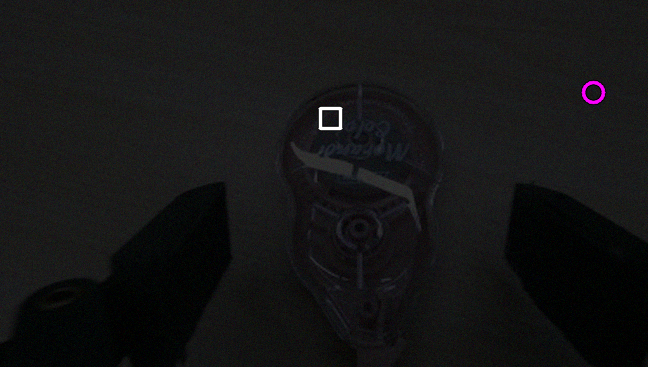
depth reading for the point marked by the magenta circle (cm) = 13.7
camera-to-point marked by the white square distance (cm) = 11.8
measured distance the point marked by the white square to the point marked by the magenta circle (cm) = 10.2
